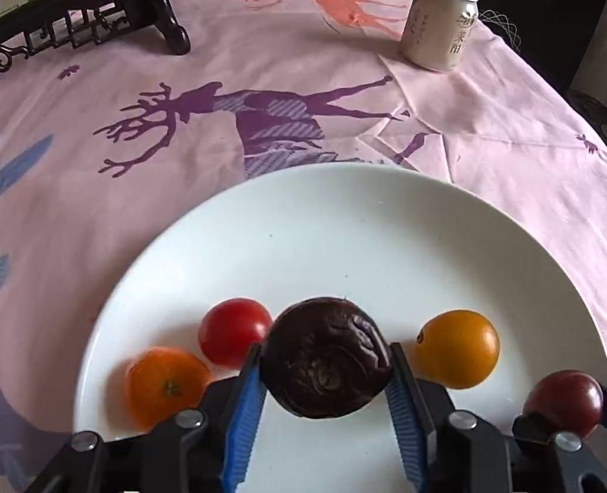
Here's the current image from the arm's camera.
### Calculate the distance from the spot at pixel (431,284) to the spot at pixel (388,212). (Unit: m)
0.045 meters

### Depth to the spot at pixel (88,62), please. (Unit: m)
0.295 meters

### How far away does the spot at pixel (431,284) sit from the point where this was shot in m?
0.185 meters

### At what distance from the camera does the spot at pixel (249,291) appear in m?
0.171 meters

### Estimate the true distance between the spot at pixel (88,62) and the spot at pixel (227,149). (Unit: m)
0.229 meters

